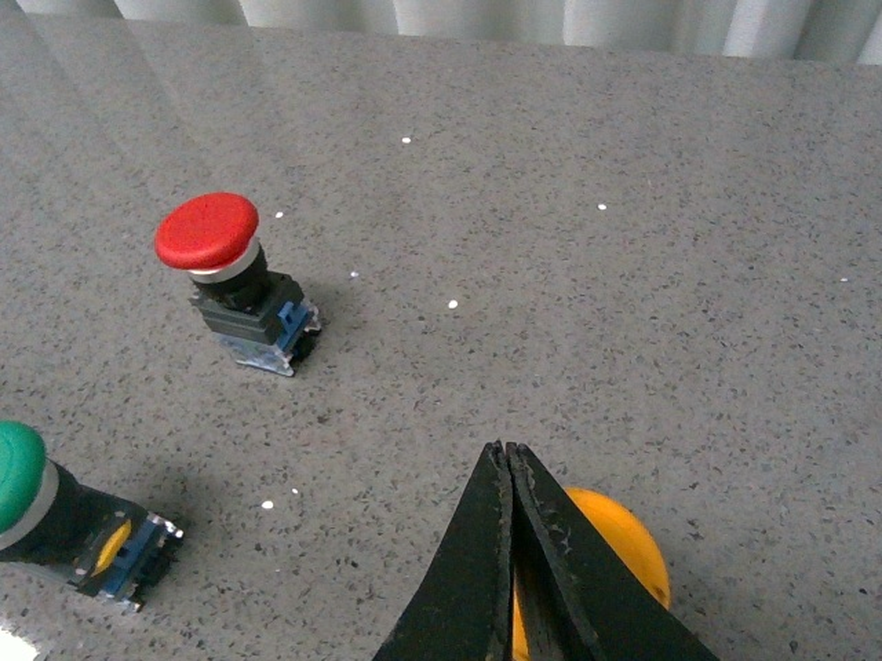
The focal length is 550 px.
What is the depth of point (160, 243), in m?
0.20
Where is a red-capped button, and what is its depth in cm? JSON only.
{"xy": [207, 233], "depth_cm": 20.0}
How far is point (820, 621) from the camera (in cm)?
16.8
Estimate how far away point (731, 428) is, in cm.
21.0
